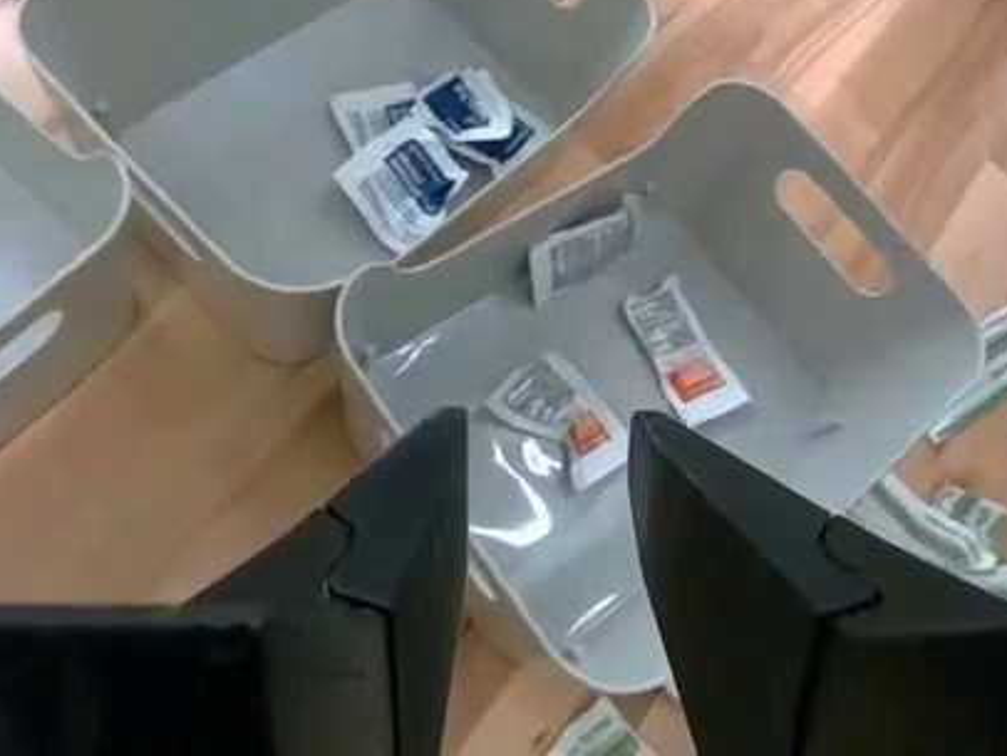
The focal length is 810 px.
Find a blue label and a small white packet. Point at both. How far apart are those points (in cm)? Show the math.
Blue label: at (410, 162), depth ≈ 32.9 cm
Small white packet: at (703, 387), depth ≈ 32.6 cm
Difference in the image plane ≈ 15.0 cm
Depth difference = 32.9 − 32.6 = 0.3 cm
Total distance = √(difference in the image plane² + depth difference²) = √(15.0² + 0.3²) = 15.0 cm
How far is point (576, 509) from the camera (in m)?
0.297
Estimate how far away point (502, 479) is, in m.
0.296
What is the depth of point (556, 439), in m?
0.305
